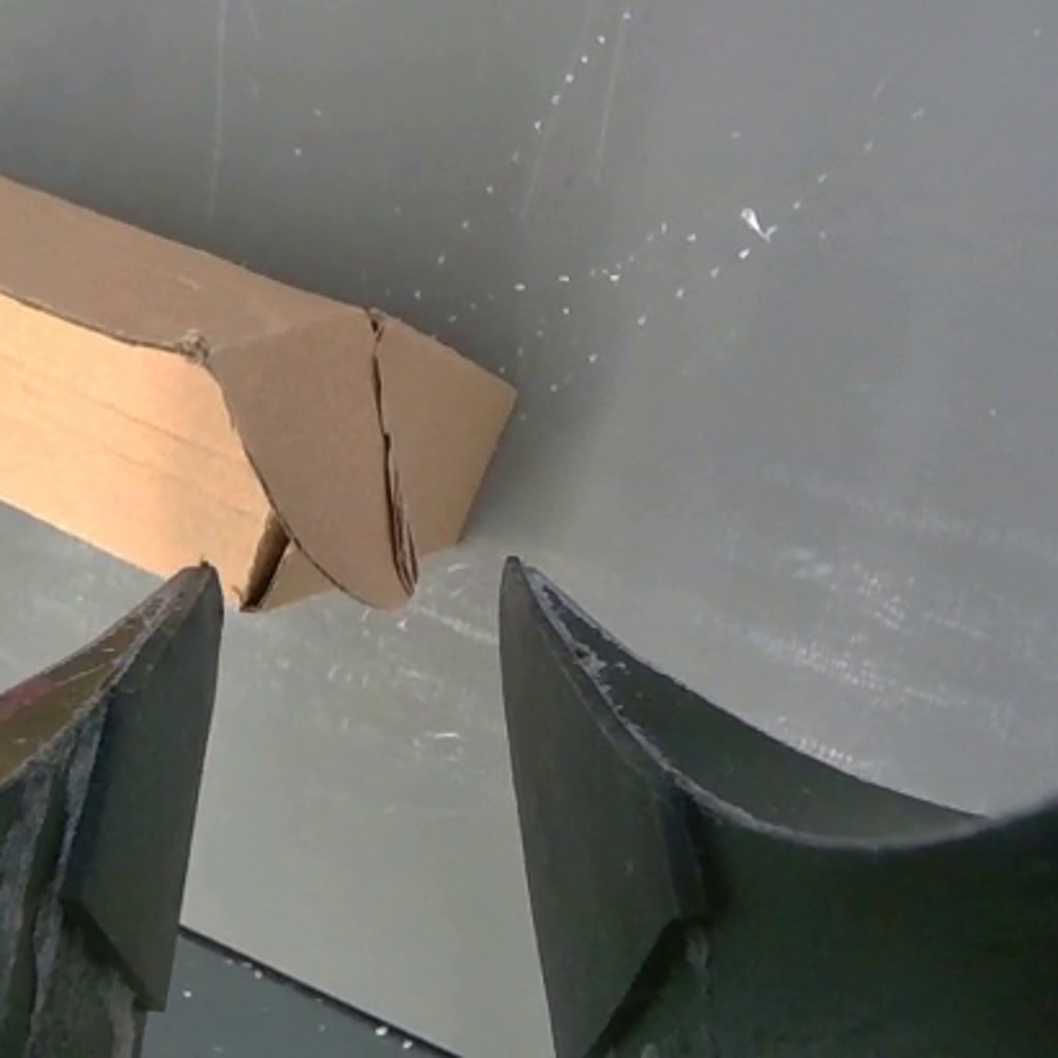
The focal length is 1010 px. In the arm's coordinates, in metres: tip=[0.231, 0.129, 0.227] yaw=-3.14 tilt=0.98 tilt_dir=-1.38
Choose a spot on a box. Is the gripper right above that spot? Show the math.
Box: pixel (181, 408)
Going straight down, the gripper lands at: (527, 557)
Gap right in the picture ≈ -0.044 m
Gap up in the picture ≈ 0.031 m
Picture right, in the arm's axes = (cos(yaw), sin(yaw)) = (cos(-3.14), sin(-3.14)) = (-1.000, -0.002)
Picture up, in the arm's axes = (-sin(yaw), cos(yaw)) = (0.002, -1.000)
Move = gap right × picture right + gap up × picture up = -0.044 × (-1.000, -0.002) + 0.031 × (0.002, -1.000) = (0.044, -0.031) m
Goal = tip + move = (0.231, 0.129) + (0.044, -0.031) = (0.275, 0.098) m
Length of the move = √(0.044² + (-0.031)²) = 0.054 m
Lined up (within 0.02 m)? 0.054 ≥ 0.02, so no
